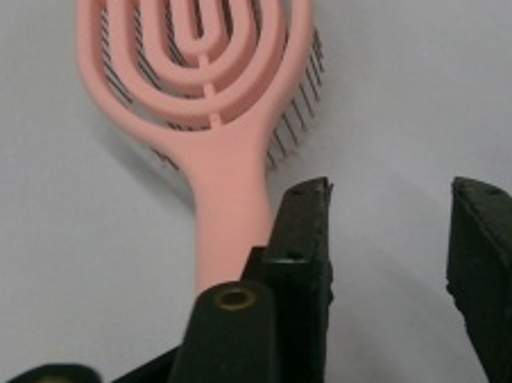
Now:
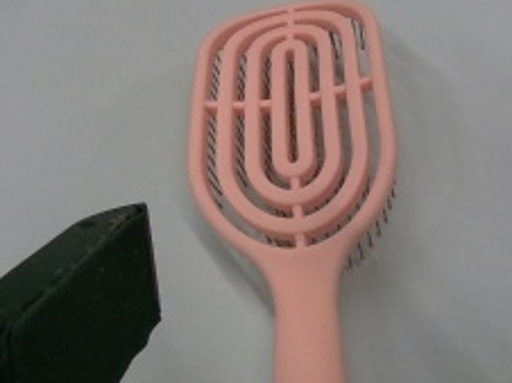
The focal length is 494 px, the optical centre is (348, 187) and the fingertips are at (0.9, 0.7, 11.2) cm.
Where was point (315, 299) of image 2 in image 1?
[237, 178]
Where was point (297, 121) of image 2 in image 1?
out of view
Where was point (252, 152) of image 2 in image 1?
[152, 38]
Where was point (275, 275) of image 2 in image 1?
[191, 160]
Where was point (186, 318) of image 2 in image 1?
[108, 239]
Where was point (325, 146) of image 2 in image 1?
[231, 16]
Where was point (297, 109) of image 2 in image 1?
out of view
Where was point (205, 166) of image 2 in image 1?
[99, 61]
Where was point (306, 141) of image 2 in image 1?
[211, 15]
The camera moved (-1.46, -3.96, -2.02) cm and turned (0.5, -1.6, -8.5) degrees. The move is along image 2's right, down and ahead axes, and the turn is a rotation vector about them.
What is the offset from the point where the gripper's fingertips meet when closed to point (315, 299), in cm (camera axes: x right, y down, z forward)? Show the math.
Match in image 1: (237, 178)
Lens distortion: small
Corrected for the turn = (237, 178) rotated by (-0.5, 1.6, 8.5) degrees = (254, 167)
Shift in y = 167 - 299 = -132 px
Pixels from centre = 167 - 187 = -20 px
Depth = (focal length · move down - pixels from centre · move ahead) / shift = (494 · (-3.96) - (-20) · (-2.02)) / (-132) = (-1956.24 - 40.4) / (-132) = -1996.64 / (-132) = 15.1 cm
Right of the camera = (x - centre x) · depth / focal length = (315 - 348) · 15.1 / 494 = -1.0 cm
Down from the camera = (y - centre y) · depth / focal length = (299 - 187) · 15.1 / 494 = 3.4 cm
From the fingertips = (right, down, depth) - fingertips = (-1.0, 3.4, 15.1) - (0.9, 0.7, 11.2) = (-1.9, 2.7, 3.9) cm
Would the fingertips close on that exact spot? no
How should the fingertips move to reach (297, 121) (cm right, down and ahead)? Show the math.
Match in image 1: out of view, so can't triangulate
Depth ≈ 17.3 cm
Right of the camera = (x - centre x) · depth / focal length = (297 - 348) · 17.3 / 494 = -1.8 cm
Down from the camera = (y - centre y) · depth / focal length = (121 - 187) · 17.3 / 494 = -2.3 cm
From the fingertips = (right, down, depth) - fingertips = (-1.8, -2.3, 17.3) - (0.9, 0.7, 11.2) = (-2.7, -3.0, 6.1) cm
Would the fingertips close on that exact spot? no
